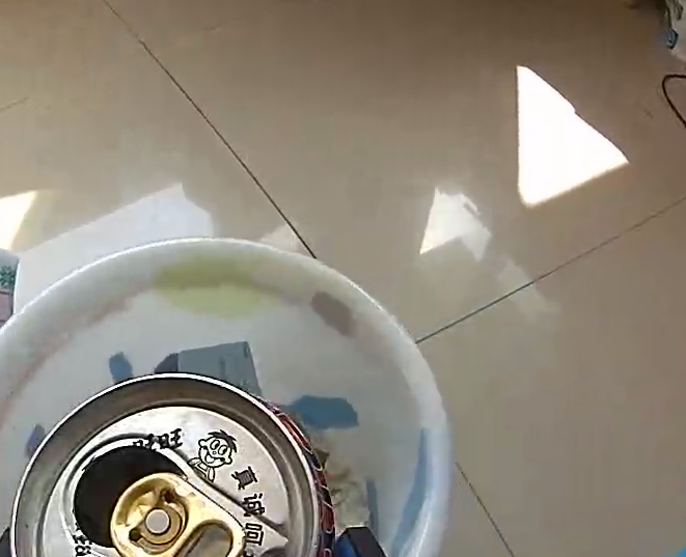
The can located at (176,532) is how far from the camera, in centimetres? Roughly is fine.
9
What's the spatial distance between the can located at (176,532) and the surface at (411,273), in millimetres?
573
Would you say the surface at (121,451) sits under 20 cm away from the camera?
yes
